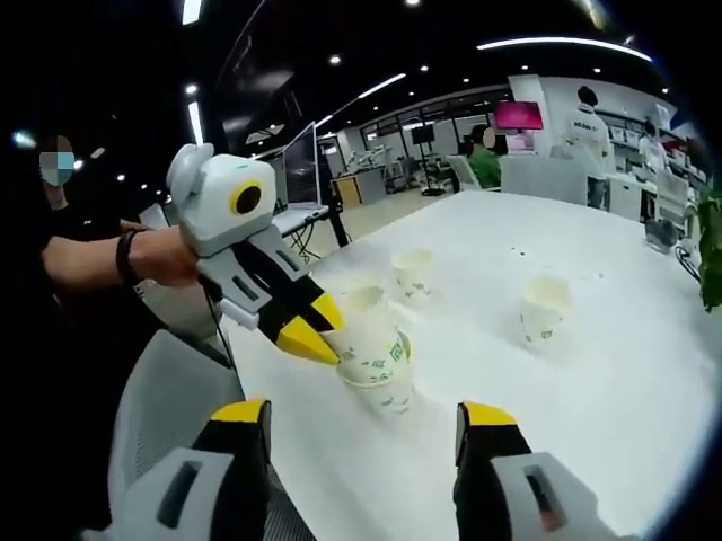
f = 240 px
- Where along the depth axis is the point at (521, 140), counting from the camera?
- 179.8 centimeters.
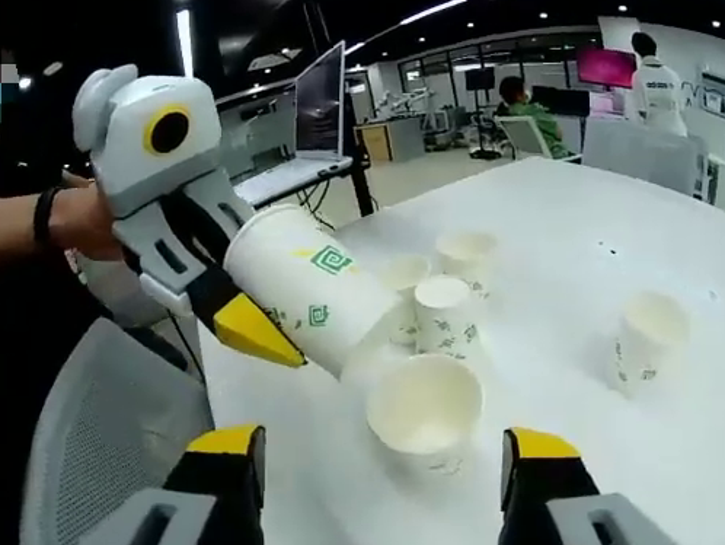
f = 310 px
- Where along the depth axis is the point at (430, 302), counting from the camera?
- 25.9 centimeters.
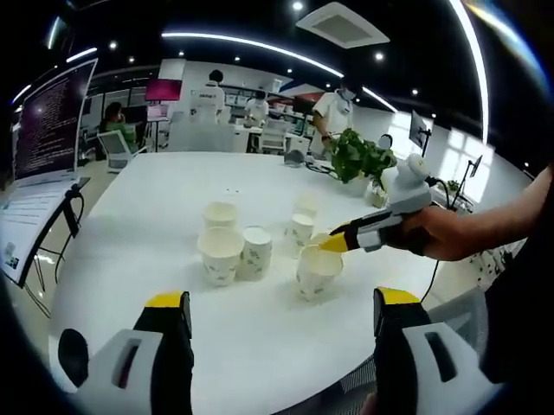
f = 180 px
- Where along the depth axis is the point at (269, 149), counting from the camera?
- 300.4 centimeters.
